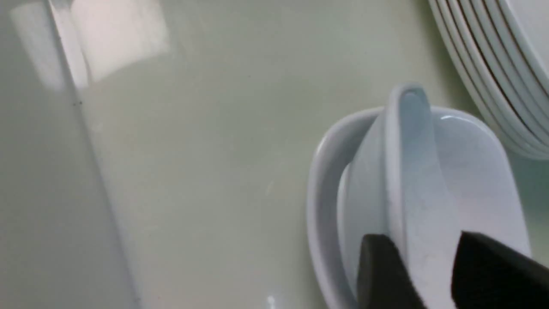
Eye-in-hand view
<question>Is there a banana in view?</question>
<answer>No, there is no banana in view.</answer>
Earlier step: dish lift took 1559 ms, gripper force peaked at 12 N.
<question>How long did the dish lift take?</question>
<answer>The dish lift took 1559 ms.</answer>
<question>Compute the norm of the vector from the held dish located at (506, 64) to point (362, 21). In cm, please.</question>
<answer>8.5 cm</answer>
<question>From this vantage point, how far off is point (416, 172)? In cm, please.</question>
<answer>21.9 cm</answer>
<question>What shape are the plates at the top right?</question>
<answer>Round, with curved edges</answer>
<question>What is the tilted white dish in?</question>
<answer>Another white dish, like a bowl</answer>
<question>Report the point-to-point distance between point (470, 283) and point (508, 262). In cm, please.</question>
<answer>1.5 cm</answer>
